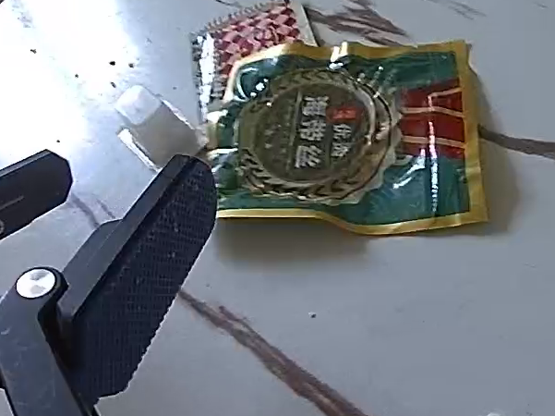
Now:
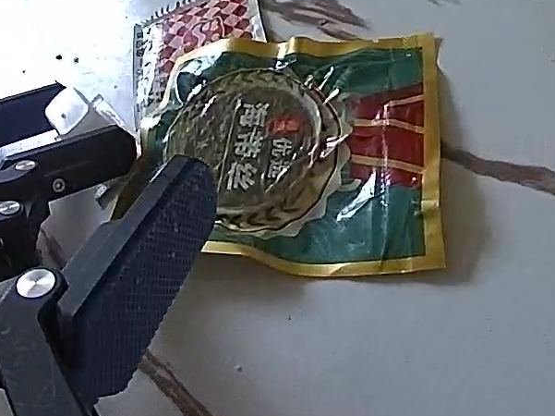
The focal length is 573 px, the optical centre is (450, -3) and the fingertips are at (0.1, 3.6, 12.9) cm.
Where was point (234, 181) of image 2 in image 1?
[302, 160]
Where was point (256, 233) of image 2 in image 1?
[324, 201]
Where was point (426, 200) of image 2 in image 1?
[469, 168]
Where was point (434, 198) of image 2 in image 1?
[476, 166]
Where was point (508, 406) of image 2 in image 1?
[545, 331]
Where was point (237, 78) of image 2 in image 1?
[297, 76]
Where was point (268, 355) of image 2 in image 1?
[338, 302]
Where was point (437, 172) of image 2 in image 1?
[476, 147]
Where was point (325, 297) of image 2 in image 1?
[386, 250]
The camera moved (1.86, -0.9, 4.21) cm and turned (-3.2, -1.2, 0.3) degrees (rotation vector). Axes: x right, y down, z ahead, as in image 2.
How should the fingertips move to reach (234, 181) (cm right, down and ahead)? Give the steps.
Same point in image 1: (302, 160)
Lens distortion: too large to triangulate
Depth ≈ 17.4 cm
Right of the camera ≈ -7.2 cm
Down from the camera ≈ 6.1 cm
From the fingertips = (right, down, depth) − fingertips = (-7.2, 6.1, 17.4) − (0.1, 3.6, 12.9) = (-7.3, 2.5, 4.5) cm
If I closed now, would that point be between the fingertips? no
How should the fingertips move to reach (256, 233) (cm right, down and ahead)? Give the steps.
Same point in image 1: (324, 201)
Lens distortion: too large to triangulate
Depth ≈ 16.2 cm
Right of the camera ≈ -6.1 cm
Down from the camera ≈ 7.4 cm
From the fingertips = (right, down, depth) − fingertips = (-6.1, 7.4, 16.2) − (0.1, 3.6, 12.9) = (-6.2, 3.8, 3.3) cm
If I closed now, would that point be between the fingertips? no
